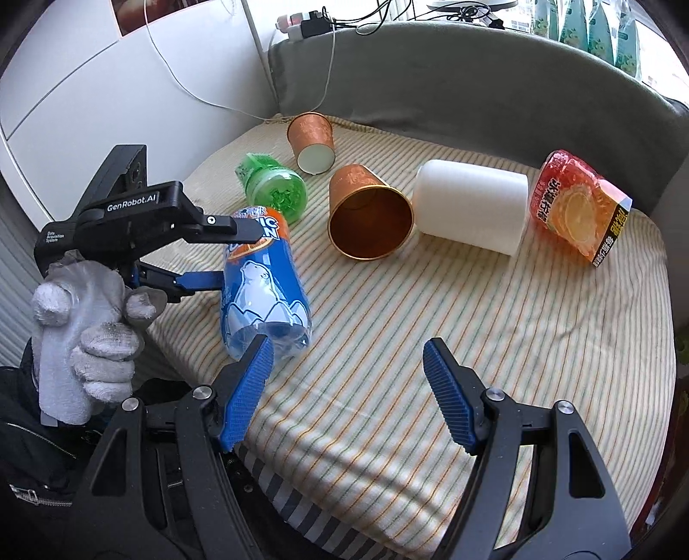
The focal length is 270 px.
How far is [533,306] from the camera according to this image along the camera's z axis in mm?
172

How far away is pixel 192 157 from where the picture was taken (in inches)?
19.04

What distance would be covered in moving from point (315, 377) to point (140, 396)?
1.224ft

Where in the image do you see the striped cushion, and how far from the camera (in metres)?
(495, 345), 0.161 metres

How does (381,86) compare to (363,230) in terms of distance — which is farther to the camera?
(381,86)

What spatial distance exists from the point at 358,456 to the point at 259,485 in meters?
0.123

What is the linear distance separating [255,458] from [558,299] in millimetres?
297

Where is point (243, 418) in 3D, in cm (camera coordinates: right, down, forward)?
(-3.4, 4.9, 7.4)

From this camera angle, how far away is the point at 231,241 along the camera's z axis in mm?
157

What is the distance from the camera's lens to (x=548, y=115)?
0.778 ft

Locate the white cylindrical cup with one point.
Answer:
[472,207]

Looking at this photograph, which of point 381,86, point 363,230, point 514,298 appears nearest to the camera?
point 514,298

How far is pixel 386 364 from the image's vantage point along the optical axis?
17.3 cm

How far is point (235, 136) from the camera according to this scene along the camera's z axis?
0.548 meters

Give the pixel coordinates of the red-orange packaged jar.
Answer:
(577, 211)

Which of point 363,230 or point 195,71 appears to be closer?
point 363,230

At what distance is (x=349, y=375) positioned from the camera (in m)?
0.173

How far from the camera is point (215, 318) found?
22.2cm

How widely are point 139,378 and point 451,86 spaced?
72.0 centimetres

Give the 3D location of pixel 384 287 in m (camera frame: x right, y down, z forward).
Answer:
(0.031, 0.013, 0.212)
